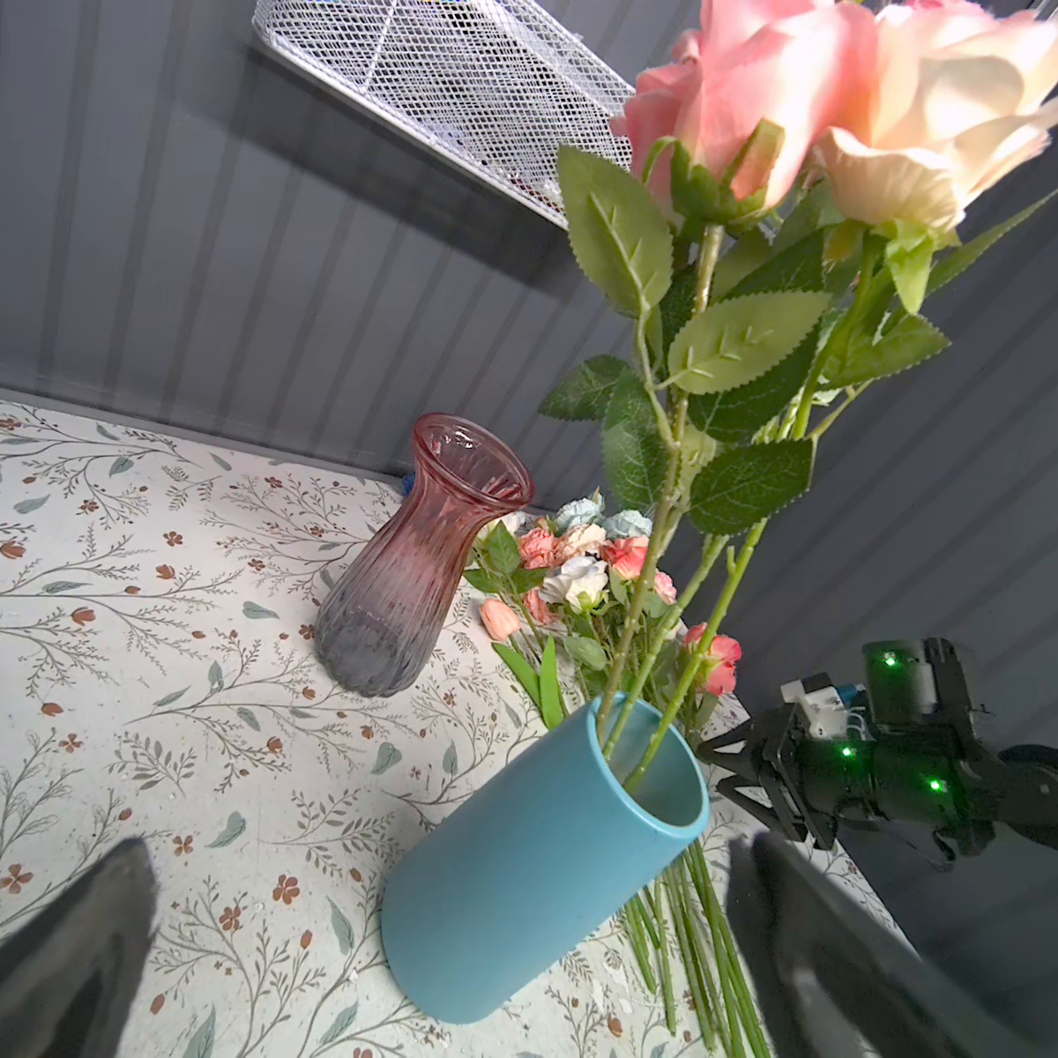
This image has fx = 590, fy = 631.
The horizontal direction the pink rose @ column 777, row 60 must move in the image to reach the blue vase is left.
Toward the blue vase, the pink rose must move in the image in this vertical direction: down.
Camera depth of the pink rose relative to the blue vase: closer.
